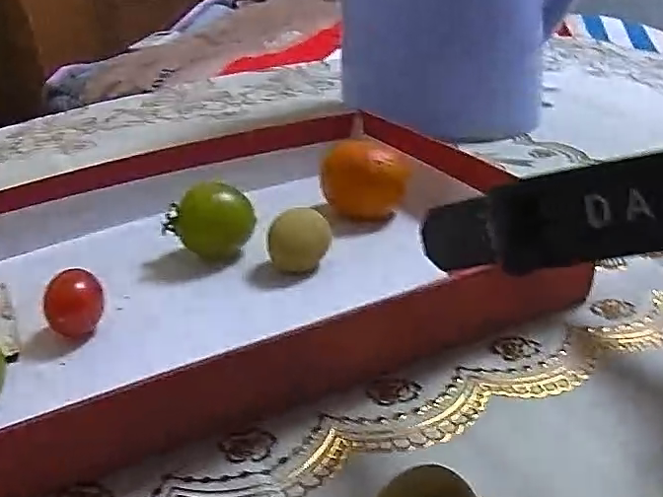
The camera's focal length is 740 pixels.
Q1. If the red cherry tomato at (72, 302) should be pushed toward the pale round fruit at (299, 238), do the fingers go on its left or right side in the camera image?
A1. Left

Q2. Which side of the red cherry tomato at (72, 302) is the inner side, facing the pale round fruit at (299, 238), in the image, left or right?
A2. Right

